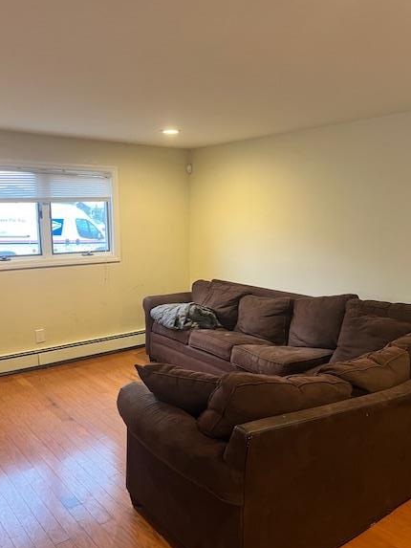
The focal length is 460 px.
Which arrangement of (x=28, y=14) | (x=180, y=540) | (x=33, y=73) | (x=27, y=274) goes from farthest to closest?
(x=27, y=274), (x=33, y=73), (x=180, y=540), (x=28, y=14)

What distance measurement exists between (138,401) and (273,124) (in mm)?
2608

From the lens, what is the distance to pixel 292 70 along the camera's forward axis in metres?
2.31

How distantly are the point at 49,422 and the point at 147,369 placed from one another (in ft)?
5.48

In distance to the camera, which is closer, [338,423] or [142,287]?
[338,423]

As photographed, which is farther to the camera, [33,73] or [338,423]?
[33,73]

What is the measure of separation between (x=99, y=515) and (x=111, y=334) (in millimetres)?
2831

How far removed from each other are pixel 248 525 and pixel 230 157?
385 centimetres

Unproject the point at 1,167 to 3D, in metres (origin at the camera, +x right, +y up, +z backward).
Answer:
(-1.85, 0.96, -4.13)

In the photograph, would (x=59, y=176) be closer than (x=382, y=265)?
No

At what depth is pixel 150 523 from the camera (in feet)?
7.31

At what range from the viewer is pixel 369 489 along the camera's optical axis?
2093 mm

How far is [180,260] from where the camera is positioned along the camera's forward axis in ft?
18.1

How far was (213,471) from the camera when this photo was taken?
1.67 meters

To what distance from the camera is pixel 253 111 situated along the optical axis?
327 cm

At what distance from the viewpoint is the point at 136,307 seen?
17.0 feet

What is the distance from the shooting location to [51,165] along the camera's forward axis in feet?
14.4

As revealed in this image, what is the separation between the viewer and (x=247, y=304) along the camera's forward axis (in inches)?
166

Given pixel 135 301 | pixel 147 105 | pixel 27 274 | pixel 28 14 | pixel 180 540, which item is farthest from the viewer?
pixel 135 301

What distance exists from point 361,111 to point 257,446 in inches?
104

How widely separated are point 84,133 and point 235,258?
6.47ft

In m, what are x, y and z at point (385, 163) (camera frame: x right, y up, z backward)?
(1.38, 0.85, -3.54)

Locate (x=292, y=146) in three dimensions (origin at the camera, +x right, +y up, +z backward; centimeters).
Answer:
(79, 116, -422)
